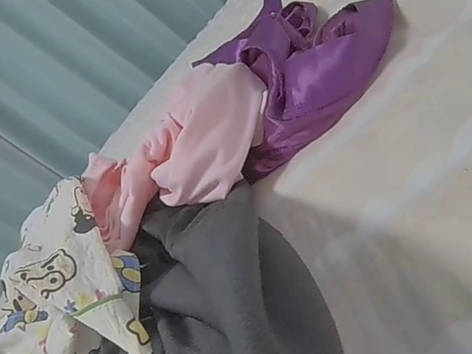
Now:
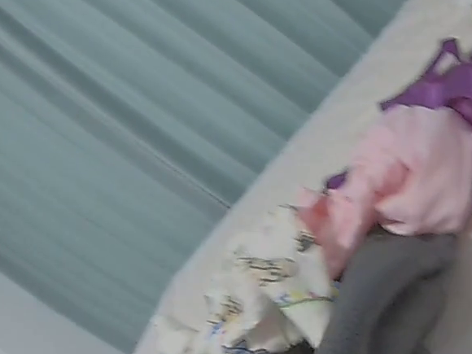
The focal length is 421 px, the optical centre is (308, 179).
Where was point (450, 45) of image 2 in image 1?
[273, 3]
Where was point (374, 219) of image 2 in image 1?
[152, 189]
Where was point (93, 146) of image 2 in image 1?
out of view
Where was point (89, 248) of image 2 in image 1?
out of view
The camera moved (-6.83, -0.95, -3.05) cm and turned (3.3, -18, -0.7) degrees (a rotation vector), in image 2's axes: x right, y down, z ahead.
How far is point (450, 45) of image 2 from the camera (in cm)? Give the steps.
Match in image 1: (273, 3)
Lens distortion: too large to triangulate
Depth by eye ≈ 50.3 cm
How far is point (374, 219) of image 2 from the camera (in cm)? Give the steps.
Match in image 1: (152, 189)
Lens distortion: too large to triangulate
Depth by eye ≈ 33.5 cm
